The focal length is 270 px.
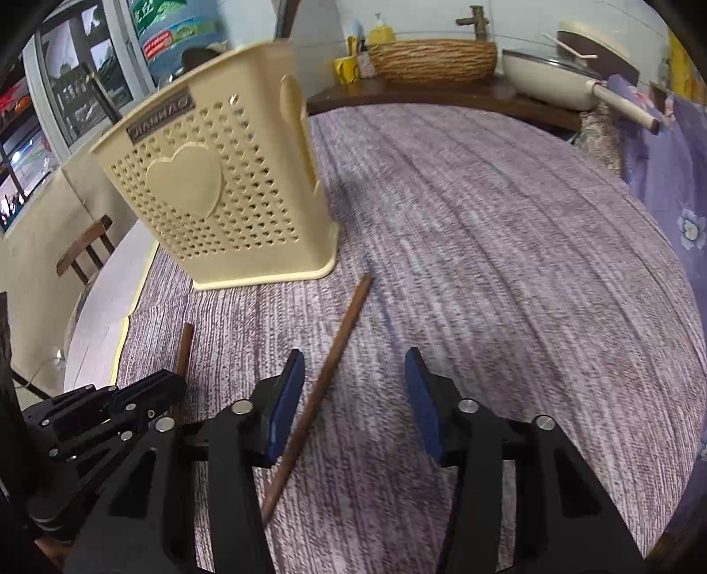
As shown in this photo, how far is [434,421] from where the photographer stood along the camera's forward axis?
2.98 inches

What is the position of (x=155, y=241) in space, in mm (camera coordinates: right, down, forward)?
(-268, -60, 293)

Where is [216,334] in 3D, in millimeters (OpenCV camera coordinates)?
(-100, 36, 179)

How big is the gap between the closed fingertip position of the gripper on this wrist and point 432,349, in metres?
0.045

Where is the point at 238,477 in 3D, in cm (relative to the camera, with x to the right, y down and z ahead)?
(-2.8, 4.6, 4.9)

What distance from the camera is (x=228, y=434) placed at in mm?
63

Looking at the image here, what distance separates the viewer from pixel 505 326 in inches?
5.57

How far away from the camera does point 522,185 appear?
0.223 meters

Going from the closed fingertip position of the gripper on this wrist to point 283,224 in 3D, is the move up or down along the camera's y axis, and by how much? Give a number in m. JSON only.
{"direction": "up", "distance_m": 0.073}

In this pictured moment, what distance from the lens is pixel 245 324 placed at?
0.179 metres

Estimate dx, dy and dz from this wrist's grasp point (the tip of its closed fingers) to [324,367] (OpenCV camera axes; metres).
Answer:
(-0.018, 0.009, 0.019)

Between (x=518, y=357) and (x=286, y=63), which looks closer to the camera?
(x=286, y=63)

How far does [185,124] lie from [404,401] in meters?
0.181

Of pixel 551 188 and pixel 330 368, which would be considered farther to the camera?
pixel 551 188

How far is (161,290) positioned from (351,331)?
205mm

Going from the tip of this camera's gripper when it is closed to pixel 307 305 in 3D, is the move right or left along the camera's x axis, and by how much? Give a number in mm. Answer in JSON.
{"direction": "left", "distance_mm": 32}

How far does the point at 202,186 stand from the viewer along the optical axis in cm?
13.1

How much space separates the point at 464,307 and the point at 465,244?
2.22 inches

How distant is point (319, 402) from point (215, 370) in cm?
7.8

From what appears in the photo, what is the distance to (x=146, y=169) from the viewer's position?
118 mm

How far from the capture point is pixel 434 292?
0.168 metres

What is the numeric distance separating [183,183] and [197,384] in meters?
0.129

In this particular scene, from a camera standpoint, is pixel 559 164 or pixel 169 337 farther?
pixel 559 164

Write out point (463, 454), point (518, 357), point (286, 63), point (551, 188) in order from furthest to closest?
point (551, 188), point (518, 357), point (286, 63), point (463, 454)

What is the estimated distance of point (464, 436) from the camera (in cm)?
6.7

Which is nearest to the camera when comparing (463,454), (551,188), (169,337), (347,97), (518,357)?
(463,454)

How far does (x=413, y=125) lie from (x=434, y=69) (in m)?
0.328
